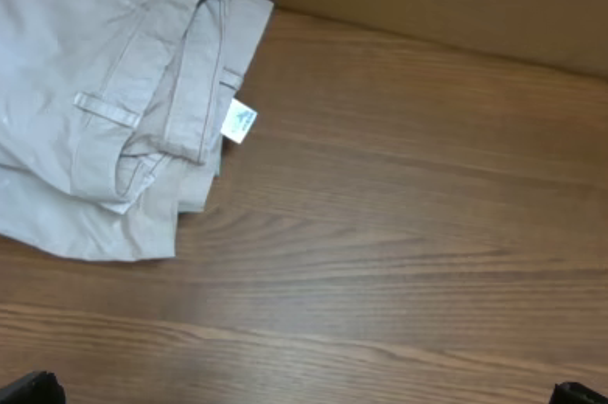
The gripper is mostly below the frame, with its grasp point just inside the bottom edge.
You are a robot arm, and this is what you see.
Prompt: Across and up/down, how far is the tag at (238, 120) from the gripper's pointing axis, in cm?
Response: You'd move 6.9 centimeters left and 5.6 centimeters down.

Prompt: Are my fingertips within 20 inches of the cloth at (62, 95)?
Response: Yes

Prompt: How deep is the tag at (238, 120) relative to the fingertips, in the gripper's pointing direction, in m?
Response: 0.416 meters forward.

